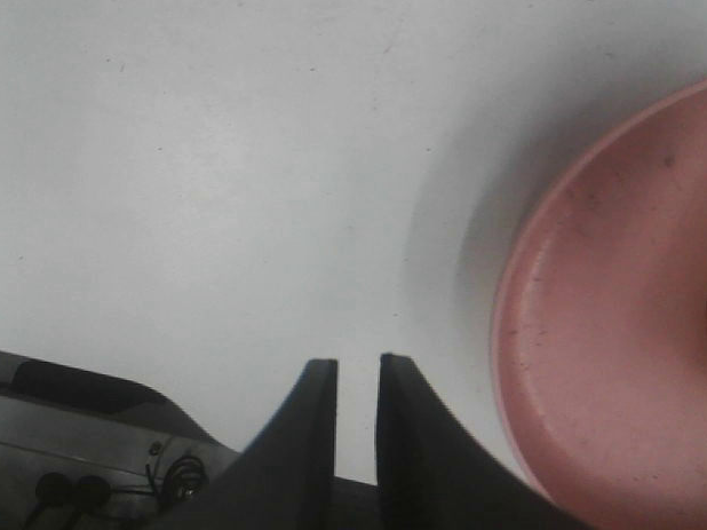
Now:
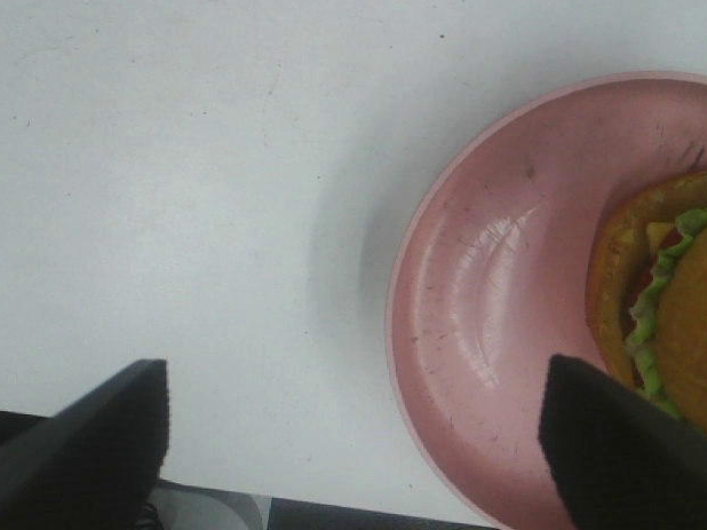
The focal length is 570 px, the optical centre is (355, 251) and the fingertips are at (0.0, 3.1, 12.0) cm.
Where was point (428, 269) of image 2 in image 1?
[539, 260]
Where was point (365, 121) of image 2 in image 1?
[489, 89]
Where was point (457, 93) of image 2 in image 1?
[598, 64]
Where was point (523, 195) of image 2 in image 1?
[656, 185]
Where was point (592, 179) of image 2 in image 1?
out of view
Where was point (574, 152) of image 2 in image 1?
out of view
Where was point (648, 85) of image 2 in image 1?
out of view
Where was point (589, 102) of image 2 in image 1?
out of view
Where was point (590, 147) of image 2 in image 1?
out of view
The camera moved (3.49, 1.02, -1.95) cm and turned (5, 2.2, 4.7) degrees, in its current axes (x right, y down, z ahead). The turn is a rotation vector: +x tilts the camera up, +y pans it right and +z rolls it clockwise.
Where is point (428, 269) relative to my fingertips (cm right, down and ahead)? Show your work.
In image 1: (539, 260)
Lens distortion: small
Without the rotation = (539, 260) rotated by (-5, -2.2, -4.7) degrees = (518, 295)
Parallax in x = 518 - 428 = 90 px
Pixels from centre = 518 - 355 = 163 px
Depth = (focal length * move right - pixels from centre * move ahead) / parallax = (570 * 3.49 - 163 * (-1.95)) / 90 = (1989.3 - (-317.85)) / 90 = 2307.15 / 90 = 25.6 cm
Right of the camera = (x - centre x) * depth / focal length = (428 - 355) * 25.6 / 570 = 3.3 cm
Down from the camera = (y - centre y) * depth / focal length = (269 - 251) * 25.6 / 570 = 0.8 cm
Offset = (right, down, depth) - fingertips = (3.3, 0.8, 25.6) - (0.0, 3.1, 12.0) = (3.3, -2.3, 13.6) cm
If I closed now, would that point be between the fingertips? no
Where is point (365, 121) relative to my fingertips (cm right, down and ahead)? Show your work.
In image 1: (489, 89)
Lens distortion: small
Without the rotation = (489, 89) rotated by (-5, -2.2, -4.7) degrees = (452, 133)
Parallax in x = 452 - 365 = 87 px
Pixels from centre = 452 - 355 = 97 px
Depth = (focal length * move right - pixels from centre * move ahead) / parallax = (570 * 3.49 - 97 * (-1.95)) / 87 = (1989.3 - (-189.15)) / 87 = 2178.45 / 87 = 25.0 cm
Right of the camera = (x - centre x) * depth / focal length = (365 - 355) * 25.0 / 570 = 0.4 cm
Down from the camera = (y - centre y) * depth / focal length = (121 - 251) * 25.0 / 570 = -5.7 cm
Offset = (right, down, depth) - fingertips = (0.4, -5.7, 25.0) - (0.0, 3.1, 12.0) = (0.4, -8.8, 13.0) cm
If I closed now, would that point be between the fingertips? no
